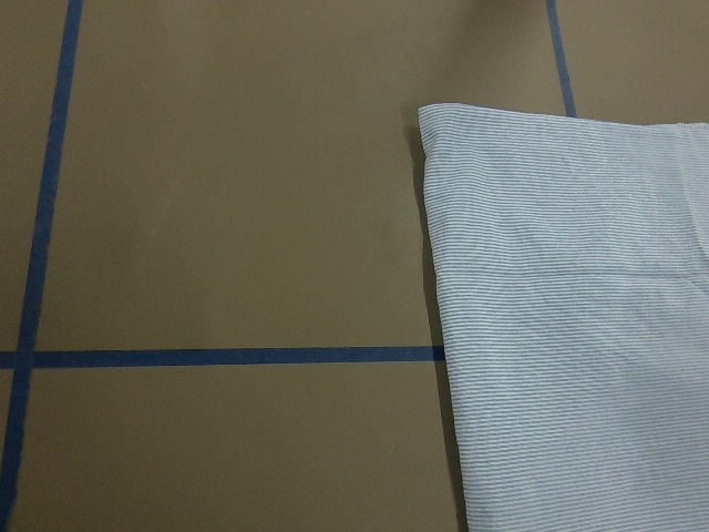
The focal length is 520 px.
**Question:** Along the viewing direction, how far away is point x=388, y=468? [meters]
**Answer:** About 0.321 meters

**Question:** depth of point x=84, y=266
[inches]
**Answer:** About 12.5 inches

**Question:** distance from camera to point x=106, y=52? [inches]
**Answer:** About 14.2 inches

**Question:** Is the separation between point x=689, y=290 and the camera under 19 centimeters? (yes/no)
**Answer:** No

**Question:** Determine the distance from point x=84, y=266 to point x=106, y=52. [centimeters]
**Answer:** About 15.7 centimeters

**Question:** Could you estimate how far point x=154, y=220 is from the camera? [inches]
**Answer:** About 13.2 inches

